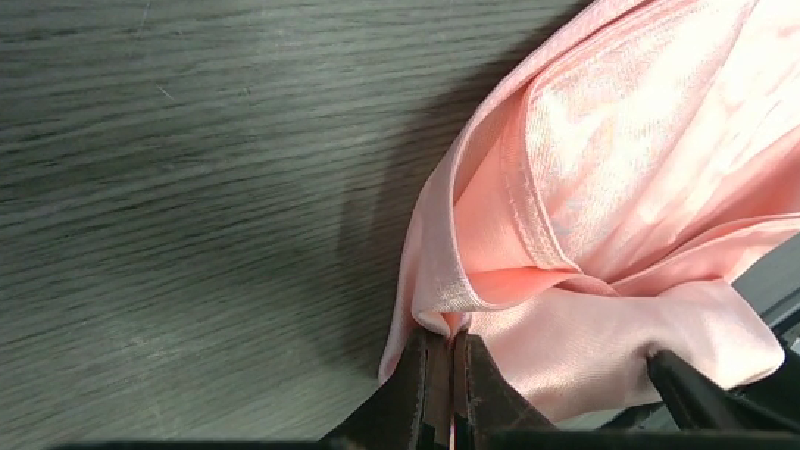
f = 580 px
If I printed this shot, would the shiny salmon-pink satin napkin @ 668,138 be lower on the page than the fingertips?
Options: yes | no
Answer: no
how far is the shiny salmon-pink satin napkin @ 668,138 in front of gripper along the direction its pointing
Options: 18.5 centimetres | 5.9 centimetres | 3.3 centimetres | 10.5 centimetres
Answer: 5.9 centimetres
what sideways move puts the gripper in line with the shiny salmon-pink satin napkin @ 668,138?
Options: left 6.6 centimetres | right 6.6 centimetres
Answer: right 6.6 centimetres
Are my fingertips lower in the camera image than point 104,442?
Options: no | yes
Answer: no
